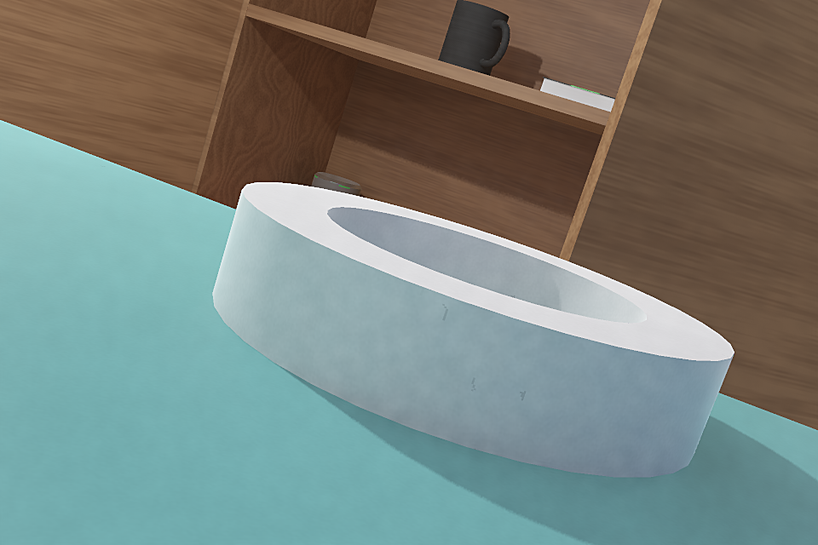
(1) Is it the spot at pixel (246, 249) or the spot at pixel (492, 25) that's farther from the camera?
Solution: The spot at pixel (492, 25)
(2) Give me the range from the camera to the spot at pixel (83, 118).
Solution: Around 1.040 meters
(3) Is the spot at pixel (711, 398) less than 0.08 meters out from the lens? Answer yes or no.
Solution: No
(4) What depth would a depth sensor at the camera report for the spot at pixel (432, 210)?
Solution: Around 1.384 meters
(5) Distance of the spot at pixel (23, 341) from the lens?
Solution: Around 0.139 meters
(6) What's the range from the camera to the spot at pixel (589, 393)?
Solution: Around 0.156 meters
(7) Measure the spot at pixel (83, 118) to the spot at pixel (589, 393), straight line.
Solution: Around 0.993 meters
